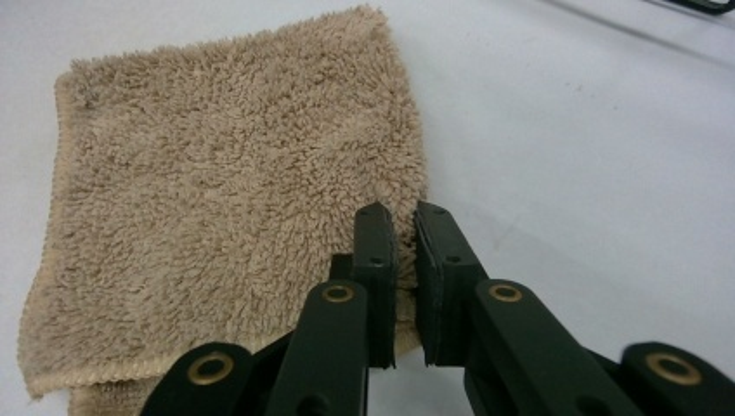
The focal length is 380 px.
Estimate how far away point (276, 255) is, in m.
0.100
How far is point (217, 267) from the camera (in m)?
0.099
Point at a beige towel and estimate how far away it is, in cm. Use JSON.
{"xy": [236, 137], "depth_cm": 12.9}
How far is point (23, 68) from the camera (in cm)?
17.9
